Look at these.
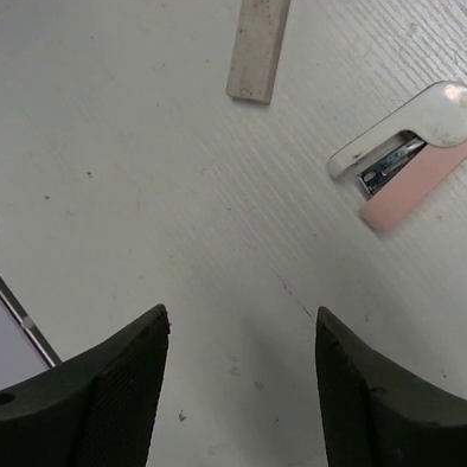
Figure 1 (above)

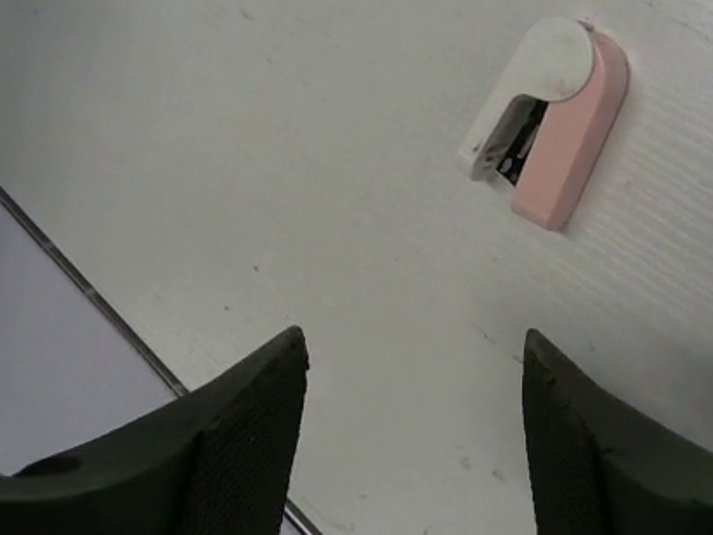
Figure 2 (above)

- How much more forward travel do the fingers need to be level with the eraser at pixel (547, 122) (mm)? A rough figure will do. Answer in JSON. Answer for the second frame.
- {"result_mm": 93}
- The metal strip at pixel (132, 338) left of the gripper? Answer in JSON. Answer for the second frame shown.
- {"result": true}
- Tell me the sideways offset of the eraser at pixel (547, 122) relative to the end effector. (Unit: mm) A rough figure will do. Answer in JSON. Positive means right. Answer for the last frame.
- {"right_mm": 39}
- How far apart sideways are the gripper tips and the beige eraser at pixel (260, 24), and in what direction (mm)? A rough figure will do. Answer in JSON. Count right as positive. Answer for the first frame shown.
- {"right_mm": 5}
